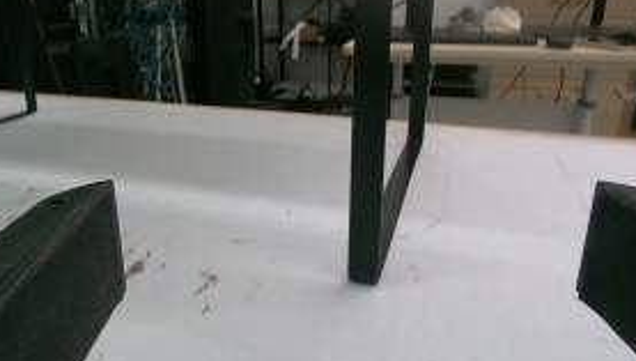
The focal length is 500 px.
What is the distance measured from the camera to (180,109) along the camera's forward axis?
0.480 metres

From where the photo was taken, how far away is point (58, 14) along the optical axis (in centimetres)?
218.9

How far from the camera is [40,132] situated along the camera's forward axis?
0.405 meters

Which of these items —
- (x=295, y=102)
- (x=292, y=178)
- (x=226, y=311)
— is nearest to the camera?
(x=226, y=311)

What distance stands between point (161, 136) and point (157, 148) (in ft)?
0.091

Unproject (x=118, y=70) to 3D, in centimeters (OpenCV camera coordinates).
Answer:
(-83.2, -45.9, 203.4)

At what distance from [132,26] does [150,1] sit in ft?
0.477

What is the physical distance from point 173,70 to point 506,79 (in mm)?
1510

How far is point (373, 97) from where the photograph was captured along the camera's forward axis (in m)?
0.172

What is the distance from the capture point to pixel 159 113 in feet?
1.509

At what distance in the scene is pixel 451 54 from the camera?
44.90 inches

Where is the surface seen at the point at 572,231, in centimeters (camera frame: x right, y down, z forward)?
(12.3, 2.4, 24.5)

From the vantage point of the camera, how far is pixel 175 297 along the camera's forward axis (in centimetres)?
19.1

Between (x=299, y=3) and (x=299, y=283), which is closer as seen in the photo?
(x=299, y=283)

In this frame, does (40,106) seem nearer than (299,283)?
No

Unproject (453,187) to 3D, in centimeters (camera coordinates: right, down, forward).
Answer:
(7.9, 0.4, 29.6)

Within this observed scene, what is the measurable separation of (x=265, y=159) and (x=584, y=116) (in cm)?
142.5

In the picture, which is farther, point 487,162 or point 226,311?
point 487,162

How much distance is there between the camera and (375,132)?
176 millimetres

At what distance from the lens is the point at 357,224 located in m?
0.189

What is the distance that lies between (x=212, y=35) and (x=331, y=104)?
2.879 ft

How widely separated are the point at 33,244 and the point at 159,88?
240.3 cm

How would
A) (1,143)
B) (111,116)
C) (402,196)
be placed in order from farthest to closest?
1. (111,116)
2. (1,143)
3. (402,196)
